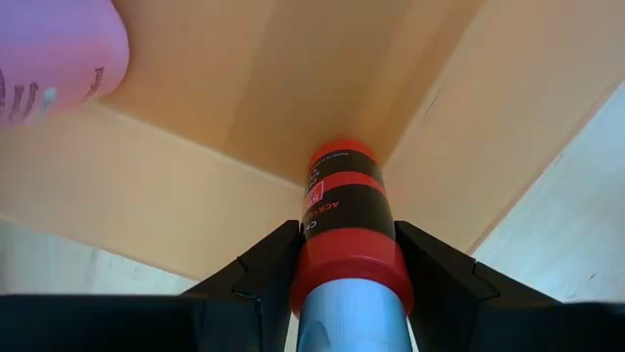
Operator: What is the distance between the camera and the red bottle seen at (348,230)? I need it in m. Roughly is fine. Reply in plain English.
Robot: The range from the camera to the red bottle seen at (348,230) is 0.08 m.
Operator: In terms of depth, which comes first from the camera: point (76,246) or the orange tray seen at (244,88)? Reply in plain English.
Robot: In this photo, of point (76,246) and the orange tray seen at (244,88), the one closer to the camera is the orange tray seen at (244,88).
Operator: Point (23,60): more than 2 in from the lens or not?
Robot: yes
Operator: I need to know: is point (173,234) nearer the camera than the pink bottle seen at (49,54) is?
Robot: no
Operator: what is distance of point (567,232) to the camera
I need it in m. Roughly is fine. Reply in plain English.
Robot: The z-distance from the camera to point (567,232) is 0.16 m.
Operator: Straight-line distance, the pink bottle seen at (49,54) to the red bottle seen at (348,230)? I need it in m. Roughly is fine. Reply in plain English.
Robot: distance from the pink bottle seen at (49,54) to the red bottle seen at (348,230) is roughly 0.10 m
